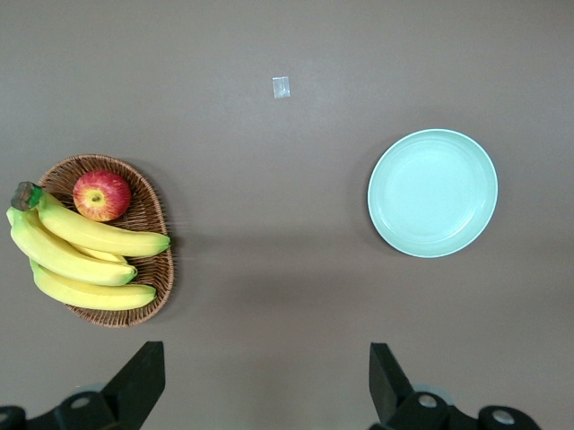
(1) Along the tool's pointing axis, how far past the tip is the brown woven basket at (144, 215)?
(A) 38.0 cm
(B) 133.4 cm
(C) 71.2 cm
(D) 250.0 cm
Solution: (A)
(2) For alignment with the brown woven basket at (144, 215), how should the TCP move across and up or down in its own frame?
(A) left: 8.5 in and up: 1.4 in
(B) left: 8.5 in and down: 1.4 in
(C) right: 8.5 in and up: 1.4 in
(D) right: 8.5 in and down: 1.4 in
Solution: (A)
